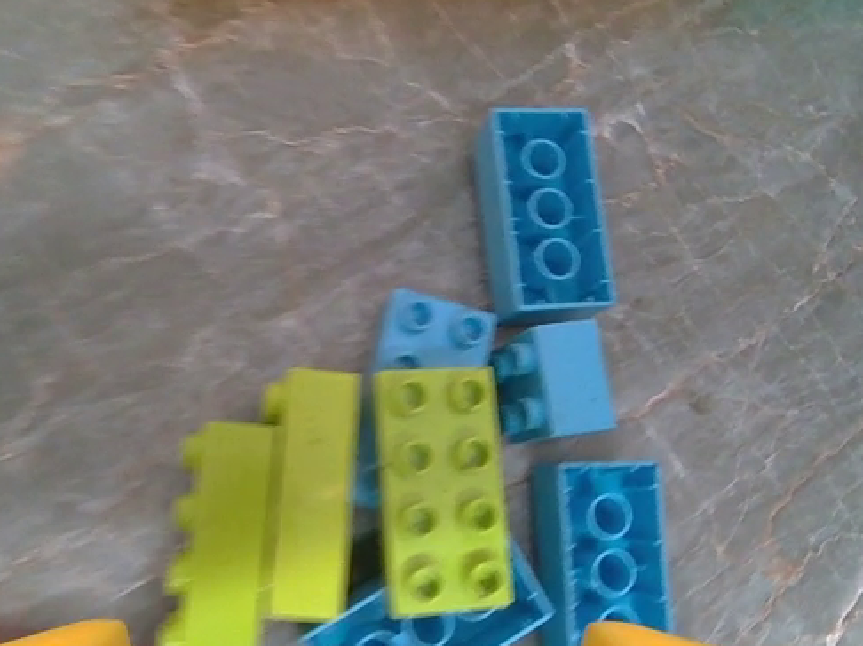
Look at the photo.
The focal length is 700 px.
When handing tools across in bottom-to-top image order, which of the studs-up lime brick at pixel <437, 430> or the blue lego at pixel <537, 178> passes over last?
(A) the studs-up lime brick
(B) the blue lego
B
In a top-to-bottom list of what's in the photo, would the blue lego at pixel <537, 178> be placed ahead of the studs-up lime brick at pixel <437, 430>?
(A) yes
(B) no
A
